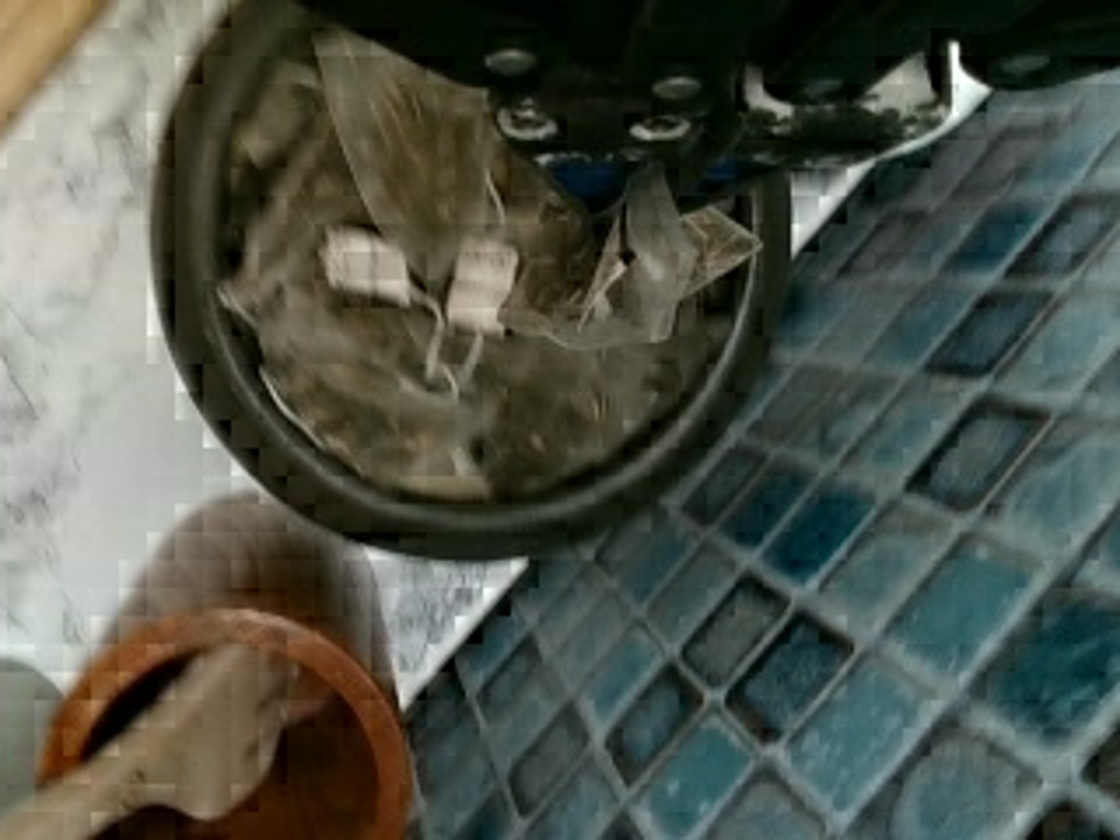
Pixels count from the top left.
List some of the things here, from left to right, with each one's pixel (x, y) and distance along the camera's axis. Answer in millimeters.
black round pot: [215, 351]; 253 mm
terracotta pot: [257, 572]; 298 mm
tea bag: [418, 145]; 244 mm

